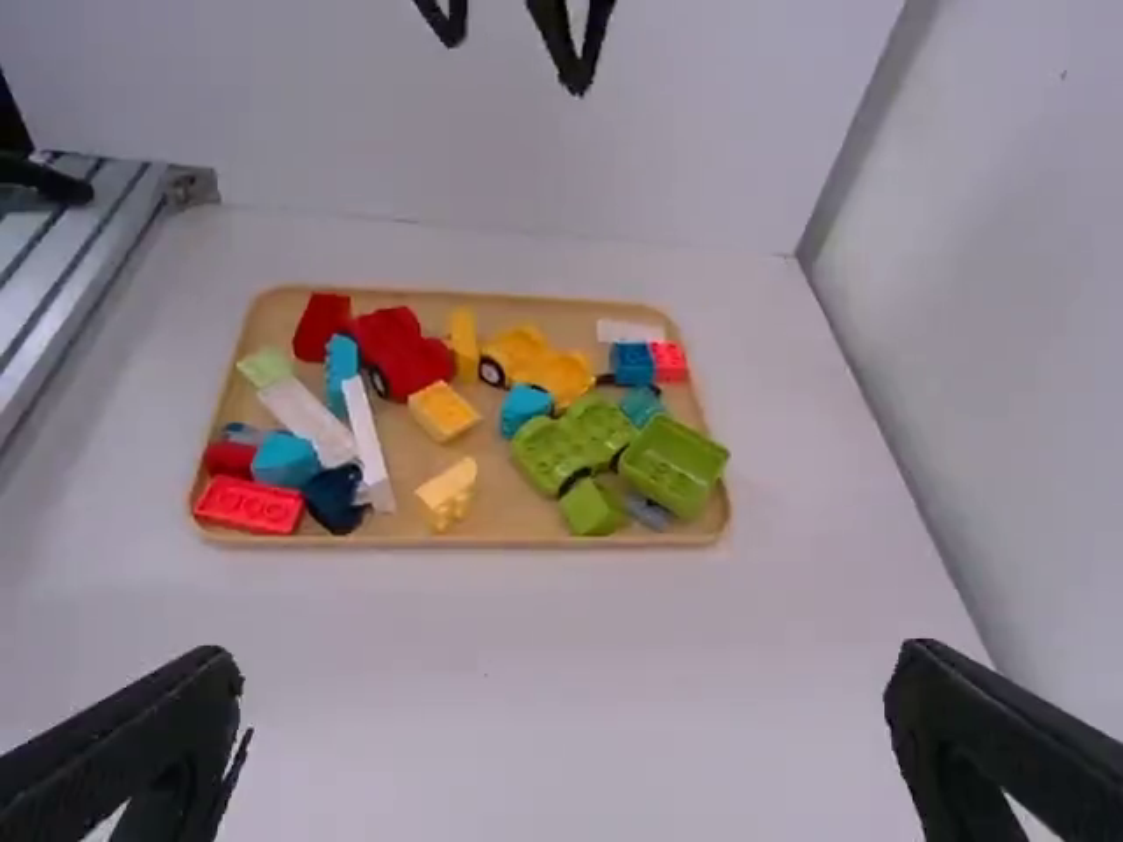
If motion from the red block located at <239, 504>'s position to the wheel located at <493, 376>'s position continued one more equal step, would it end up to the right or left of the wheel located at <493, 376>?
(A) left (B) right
B

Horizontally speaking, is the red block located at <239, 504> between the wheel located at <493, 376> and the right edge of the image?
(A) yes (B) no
B

